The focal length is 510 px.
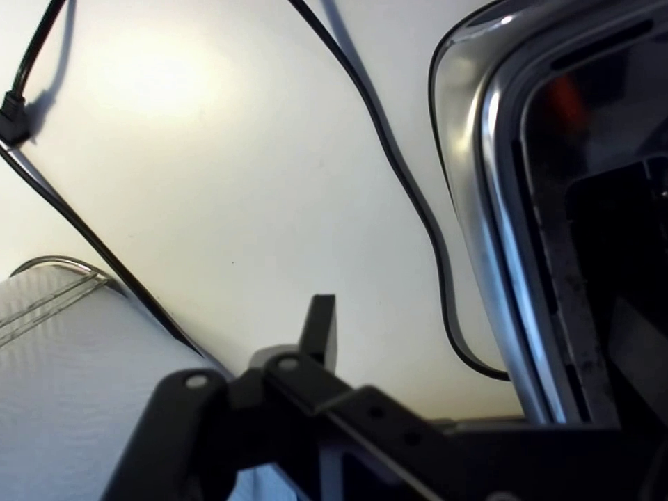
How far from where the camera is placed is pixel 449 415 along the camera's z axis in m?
0.429

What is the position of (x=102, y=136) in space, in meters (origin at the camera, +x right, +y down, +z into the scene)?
(-0.175, -0.087, 0.407)

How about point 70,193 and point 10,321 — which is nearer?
point 10,321

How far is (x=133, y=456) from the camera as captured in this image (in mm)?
90

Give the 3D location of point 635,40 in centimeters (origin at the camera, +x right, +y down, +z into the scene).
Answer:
(9.2, -6.4, 14.9)

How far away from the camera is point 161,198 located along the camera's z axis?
1.364 ft

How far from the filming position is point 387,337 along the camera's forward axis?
41.4cm

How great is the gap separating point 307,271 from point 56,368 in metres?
0.185

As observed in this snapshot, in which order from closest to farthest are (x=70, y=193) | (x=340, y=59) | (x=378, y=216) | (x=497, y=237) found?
(x=497, y=237) < (x=340, y=59) < (x=378, y=216) < (x=70, y=193)

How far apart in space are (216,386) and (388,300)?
0.988ft

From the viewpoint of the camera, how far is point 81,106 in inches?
15.80

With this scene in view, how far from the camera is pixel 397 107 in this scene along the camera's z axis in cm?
34.6

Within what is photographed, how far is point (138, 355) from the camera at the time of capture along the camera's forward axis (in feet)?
1.374

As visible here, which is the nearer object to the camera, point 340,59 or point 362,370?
point 340,59

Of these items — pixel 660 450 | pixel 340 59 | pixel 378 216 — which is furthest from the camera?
pixel 378 216

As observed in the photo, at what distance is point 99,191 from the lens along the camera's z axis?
1.400ft

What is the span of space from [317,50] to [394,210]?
0.121 meters

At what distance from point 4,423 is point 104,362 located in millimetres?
77

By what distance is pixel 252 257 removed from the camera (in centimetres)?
41.7

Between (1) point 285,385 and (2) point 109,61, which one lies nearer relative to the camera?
(1) point 285,385

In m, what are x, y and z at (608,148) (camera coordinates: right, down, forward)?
(0.090, -0.034, 0.161)

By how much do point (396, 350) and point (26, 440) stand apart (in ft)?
0.840

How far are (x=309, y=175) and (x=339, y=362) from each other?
16.3cm
